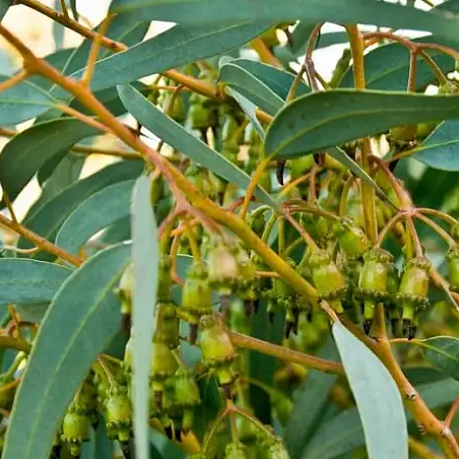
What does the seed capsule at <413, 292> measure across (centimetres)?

0.9

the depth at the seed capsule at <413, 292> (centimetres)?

49.6

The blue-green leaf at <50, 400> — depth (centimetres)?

44.6

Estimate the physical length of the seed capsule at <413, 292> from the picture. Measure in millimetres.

24

